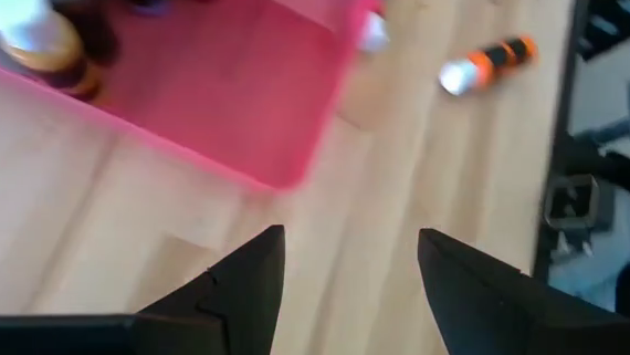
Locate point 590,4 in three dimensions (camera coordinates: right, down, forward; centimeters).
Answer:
(43.8, -27.4, 55.7)

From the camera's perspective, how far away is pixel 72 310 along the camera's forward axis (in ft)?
0.781

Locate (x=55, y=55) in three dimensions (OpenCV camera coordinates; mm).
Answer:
(-143, -67, 198)

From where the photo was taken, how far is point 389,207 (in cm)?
31.0

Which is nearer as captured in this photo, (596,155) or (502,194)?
(502,194)

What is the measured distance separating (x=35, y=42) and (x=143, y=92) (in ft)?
0.305

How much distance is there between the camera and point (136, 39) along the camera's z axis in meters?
0.284

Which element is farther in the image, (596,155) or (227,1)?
(596,155)

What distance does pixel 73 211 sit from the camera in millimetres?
250

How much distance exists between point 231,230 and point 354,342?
5.11 inches

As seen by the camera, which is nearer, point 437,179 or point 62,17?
point 62,17

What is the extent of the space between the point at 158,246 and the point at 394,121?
0.222 meters

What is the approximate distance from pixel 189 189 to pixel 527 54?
1.105 feet

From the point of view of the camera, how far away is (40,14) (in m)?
0.176

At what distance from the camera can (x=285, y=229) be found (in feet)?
0.931

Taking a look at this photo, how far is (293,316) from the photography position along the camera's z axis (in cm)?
27.2

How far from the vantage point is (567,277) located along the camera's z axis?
0.476 meters

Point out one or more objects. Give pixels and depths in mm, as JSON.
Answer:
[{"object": "pink tray", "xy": [241, 100], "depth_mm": 296}]
